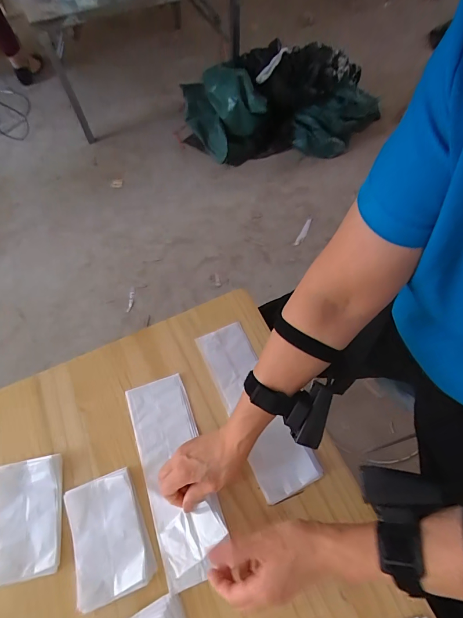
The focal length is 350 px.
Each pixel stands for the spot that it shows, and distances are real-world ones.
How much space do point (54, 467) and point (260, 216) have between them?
100.7cm

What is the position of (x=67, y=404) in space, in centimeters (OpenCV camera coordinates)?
(-23.2, 13.5, 49.1)

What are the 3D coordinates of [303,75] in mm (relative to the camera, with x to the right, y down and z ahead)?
(254, -821, 1222)

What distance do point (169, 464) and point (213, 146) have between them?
3.932 feet

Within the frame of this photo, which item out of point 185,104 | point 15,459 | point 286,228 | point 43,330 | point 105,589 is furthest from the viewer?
point 185,104

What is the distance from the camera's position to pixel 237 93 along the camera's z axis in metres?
1.229

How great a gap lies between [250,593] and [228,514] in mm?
98

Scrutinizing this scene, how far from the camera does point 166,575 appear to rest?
0.410 m

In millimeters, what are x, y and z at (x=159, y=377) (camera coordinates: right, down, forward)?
(-108, 103, 520)

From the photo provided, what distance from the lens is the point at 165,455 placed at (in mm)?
467

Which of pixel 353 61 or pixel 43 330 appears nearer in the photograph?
pixel 43 330

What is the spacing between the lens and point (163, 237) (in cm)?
120.4

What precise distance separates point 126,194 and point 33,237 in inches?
14.25

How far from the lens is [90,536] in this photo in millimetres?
422

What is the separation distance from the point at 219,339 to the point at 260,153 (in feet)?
3.504

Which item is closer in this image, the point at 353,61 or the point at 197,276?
the point at 197,276

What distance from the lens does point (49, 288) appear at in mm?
1118

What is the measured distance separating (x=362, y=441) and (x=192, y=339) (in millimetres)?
586

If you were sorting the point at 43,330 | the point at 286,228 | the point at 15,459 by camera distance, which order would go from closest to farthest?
1. the point at 15,459
2. the point at 43,330
3. the point at 286,228

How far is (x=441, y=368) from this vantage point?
16.72 inches

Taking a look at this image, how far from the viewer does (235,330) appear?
550 millimetres

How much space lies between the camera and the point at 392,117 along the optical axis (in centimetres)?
141.8

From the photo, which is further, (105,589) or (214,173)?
(214,173)
